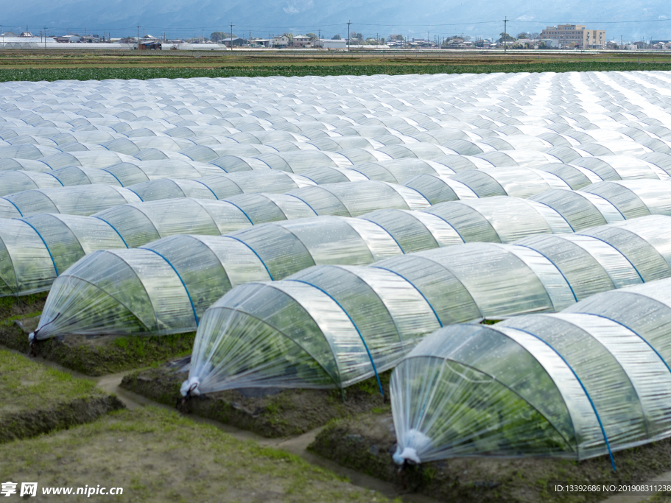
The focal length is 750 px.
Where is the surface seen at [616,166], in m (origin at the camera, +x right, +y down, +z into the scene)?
(14.51, -4.37, 38.42)

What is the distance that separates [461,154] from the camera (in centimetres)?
4547

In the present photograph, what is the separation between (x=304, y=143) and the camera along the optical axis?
48.5 m

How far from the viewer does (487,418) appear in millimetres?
14387

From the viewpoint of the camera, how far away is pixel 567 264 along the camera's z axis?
76.9 ft

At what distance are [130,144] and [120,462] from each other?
3516 cm

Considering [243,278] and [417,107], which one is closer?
[243,278]

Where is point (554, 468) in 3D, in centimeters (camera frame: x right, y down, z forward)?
(411, 408, 1400)

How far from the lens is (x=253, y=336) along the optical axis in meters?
18.2

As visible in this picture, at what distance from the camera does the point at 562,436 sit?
1435 centimetres

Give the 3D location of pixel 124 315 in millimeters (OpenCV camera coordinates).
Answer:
(-6173, 1872, 21937)

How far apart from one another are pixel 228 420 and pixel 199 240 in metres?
8.52

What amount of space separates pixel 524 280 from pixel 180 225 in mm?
13659

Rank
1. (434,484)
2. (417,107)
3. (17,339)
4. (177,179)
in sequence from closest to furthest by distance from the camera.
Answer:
1. (434,484)
2. (17,339)
3. (177,179)
4. (417,107)

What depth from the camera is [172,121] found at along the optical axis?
196 ft

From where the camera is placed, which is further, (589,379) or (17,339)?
(17,339)

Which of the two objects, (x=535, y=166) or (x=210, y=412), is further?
(x=535, y=166)

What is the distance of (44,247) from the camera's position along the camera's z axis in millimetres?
26802

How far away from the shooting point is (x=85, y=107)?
6948 cm

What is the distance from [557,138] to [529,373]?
37.2 meters

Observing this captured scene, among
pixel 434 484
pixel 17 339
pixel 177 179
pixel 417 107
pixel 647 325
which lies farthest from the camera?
pixel 417 107

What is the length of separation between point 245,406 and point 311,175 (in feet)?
70.4

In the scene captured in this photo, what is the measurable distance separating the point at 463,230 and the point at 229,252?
9.15m
